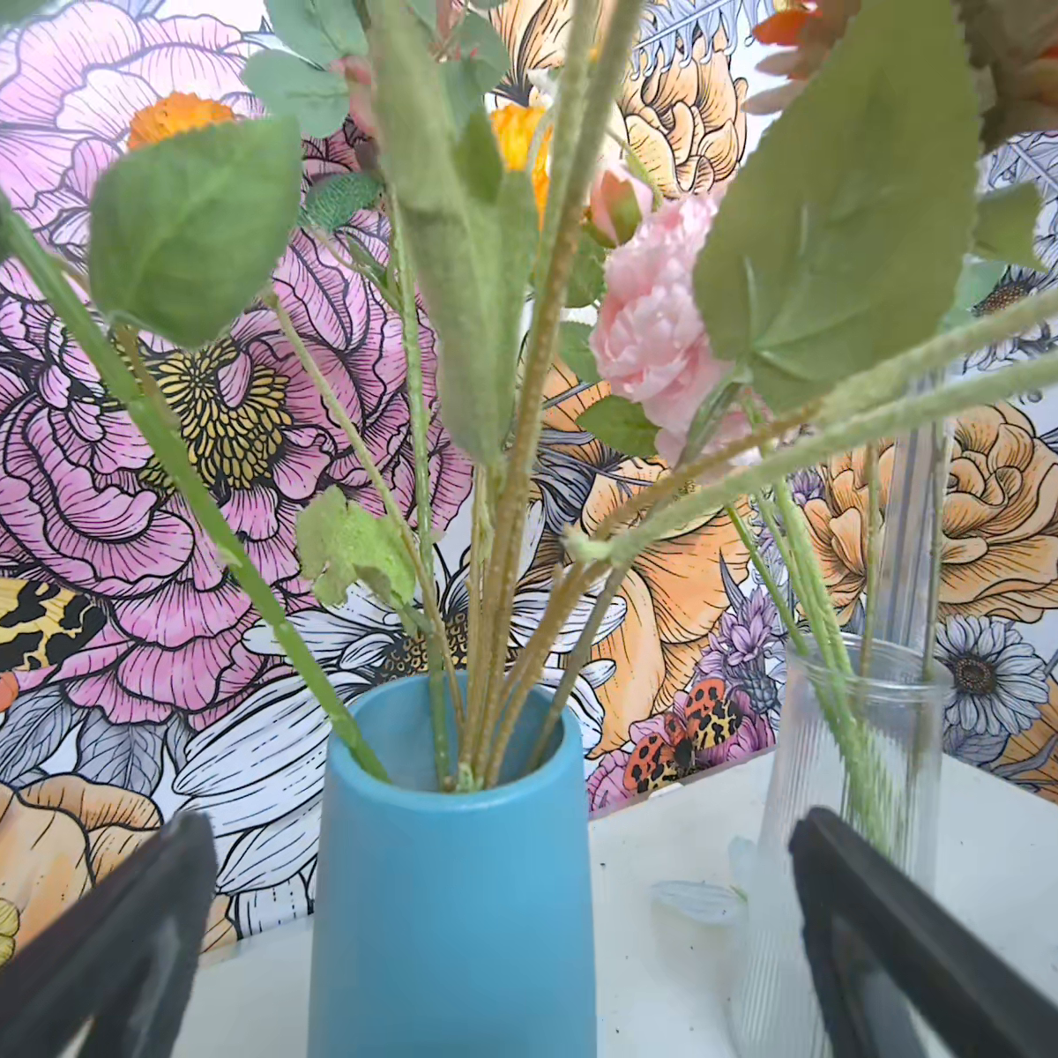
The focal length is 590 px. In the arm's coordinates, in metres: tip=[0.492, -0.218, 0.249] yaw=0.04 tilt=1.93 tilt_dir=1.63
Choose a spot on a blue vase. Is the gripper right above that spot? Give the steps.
Blue vase: pixel (454, 871)
Spot straight below the gripper: below the image
Offset right in the image ≈ -0.009 m
Offset up in the image ≈ 0.040 m
Image right, in the arm's axes = (cos(yaw), sin(yaw)) = (cos(0.04), sin(0.04)) = (0.999, 0.040)
Image up, in the arm's axes = (-sin(yaw), cos(yaw)) = (-0.040, 0.999)
Move = offset right * image right + offset up * image up = -0.009 * (0.999, 0.040) + 0.040 * (-0.040, 0.999) = (-0.011, 0.040) m
New position = tip + move = (0.492, -0.218) + (-0.011, 0.040) = (0.481, -0.178) m
Distance to move = sqrt((-0.011)^2 + 0.040^2) = 0.041 m
Lined up (within 0.02 m)? 0.041 >= 0.02, so no
